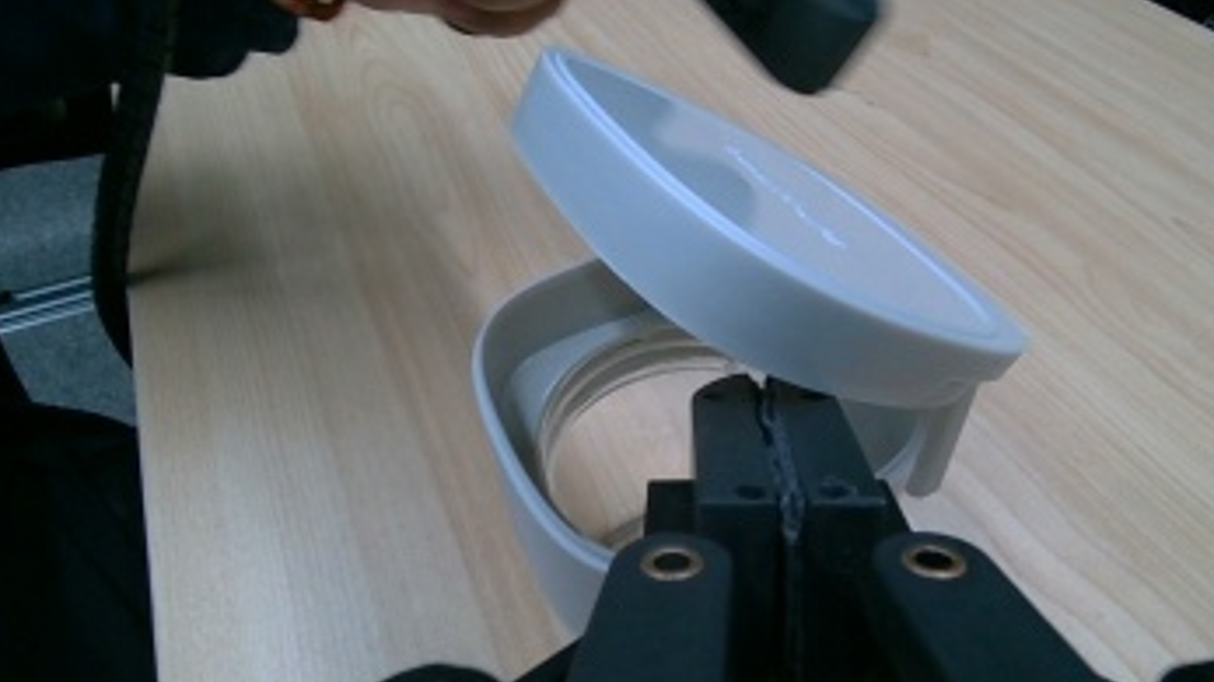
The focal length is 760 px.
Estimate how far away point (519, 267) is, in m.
0.316
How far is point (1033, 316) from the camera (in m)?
0.304
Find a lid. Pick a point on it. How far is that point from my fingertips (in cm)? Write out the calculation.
Where the fingertips would meet: pixel (755, 428), depth ≈ 11.2 cm
Lid: pixel (655, 187), depth ≈ 9.0 cm
Forward = object depth - fingertip depth = 9.0 - 11.2 = -2.2 cm
Right of the fingertips ≈ -1.3 cm
Down from the fingertips ≈ -3.0 cm
Total distance = sqrt(forward^2 + right^2 + down^2) = sqrt((-2.2)^2 + (-1.3)^2 + (-3.0)^2) = 3.9 cm
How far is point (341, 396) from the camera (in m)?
0.269
